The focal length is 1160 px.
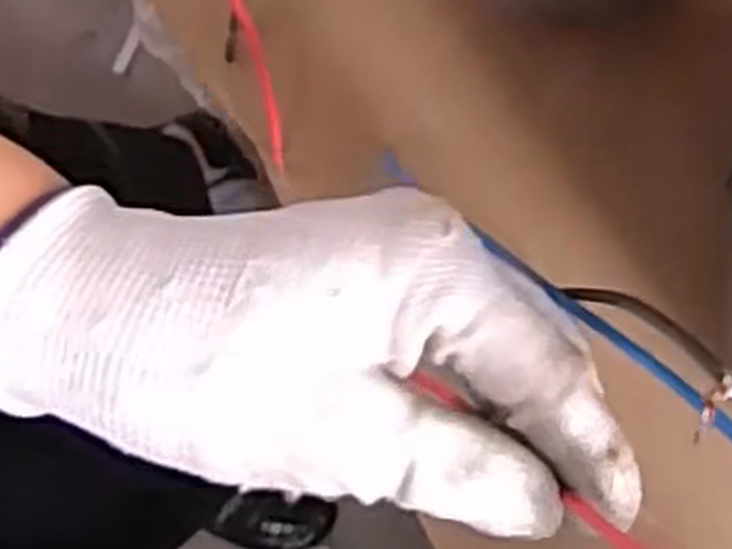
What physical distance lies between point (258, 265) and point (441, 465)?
0.055m

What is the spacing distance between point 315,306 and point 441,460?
41 millimetres

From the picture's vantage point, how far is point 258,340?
239mm

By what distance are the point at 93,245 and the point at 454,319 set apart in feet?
0.241

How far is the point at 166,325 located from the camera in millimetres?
242

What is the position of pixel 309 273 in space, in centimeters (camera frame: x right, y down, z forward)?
(-1.0, -0.1, 24.1)

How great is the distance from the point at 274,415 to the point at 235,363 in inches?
0.51

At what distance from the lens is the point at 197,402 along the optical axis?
0.242 metres

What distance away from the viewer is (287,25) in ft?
1.385

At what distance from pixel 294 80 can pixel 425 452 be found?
21.2 centimetres

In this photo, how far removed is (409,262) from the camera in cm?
24.4

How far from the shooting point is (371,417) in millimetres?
243

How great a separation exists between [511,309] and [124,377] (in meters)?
0.075

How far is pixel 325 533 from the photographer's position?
3.840 feet

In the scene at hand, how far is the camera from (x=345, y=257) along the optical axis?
243mm

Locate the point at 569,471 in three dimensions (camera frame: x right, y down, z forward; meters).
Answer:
(0.043, 0.042, 0.250)

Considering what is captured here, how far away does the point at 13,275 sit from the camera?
250mm

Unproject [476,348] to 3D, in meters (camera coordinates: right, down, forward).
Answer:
(0.023, 0.015, 0.245)
